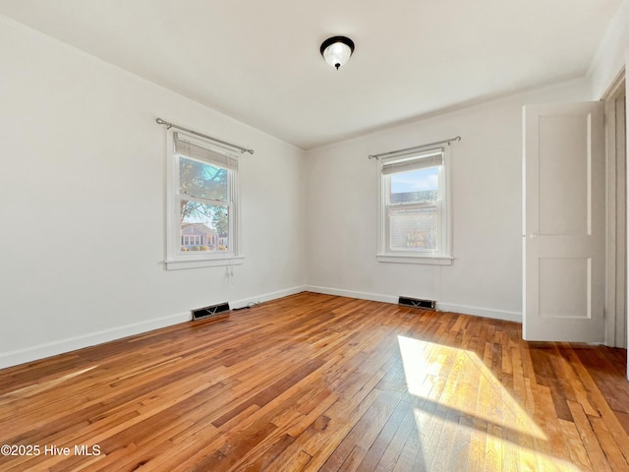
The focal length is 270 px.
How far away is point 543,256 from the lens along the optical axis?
2.45 meters

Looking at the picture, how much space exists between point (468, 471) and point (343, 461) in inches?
20.1

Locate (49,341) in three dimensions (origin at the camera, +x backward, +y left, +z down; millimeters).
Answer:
(-2230, 2180, 870)

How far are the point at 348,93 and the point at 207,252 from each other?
2.58m

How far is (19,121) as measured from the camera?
213 cm

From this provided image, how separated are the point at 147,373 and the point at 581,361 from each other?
330 cm

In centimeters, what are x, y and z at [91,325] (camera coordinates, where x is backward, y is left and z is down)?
(-246, 202, 82)

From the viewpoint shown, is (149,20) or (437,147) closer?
(149,20)

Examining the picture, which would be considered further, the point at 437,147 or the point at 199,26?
the point at 437,147

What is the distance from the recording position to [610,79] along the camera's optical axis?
86.0 inches

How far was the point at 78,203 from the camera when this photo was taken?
94.7 inches

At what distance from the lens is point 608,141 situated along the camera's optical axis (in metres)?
2.35

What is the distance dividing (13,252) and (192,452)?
214 cm

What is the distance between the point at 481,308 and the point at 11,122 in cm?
492

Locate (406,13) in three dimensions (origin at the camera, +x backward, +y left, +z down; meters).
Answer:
(-2.00, -0.68, -1.64)

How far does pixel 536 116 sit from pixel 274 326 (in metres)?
3.27

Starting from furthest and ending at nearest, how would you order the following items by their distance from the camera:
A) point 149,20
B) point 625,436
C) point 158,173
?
1. point 158,173
2. point 149,20
3. point 625,436

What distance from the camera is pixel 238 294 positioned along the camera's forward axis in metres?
3.81

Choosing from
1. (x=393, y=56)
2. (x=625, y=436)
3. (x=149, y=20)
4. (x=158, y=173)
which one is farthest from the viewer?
(x=158, y=173)

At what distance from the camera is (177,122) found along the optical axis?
312 cm

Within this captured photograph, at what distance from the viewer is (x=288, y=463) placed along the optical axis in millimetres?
1165

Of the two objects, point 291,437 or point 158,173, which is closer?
point 291,437

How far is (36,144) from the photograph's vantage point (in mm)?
2209
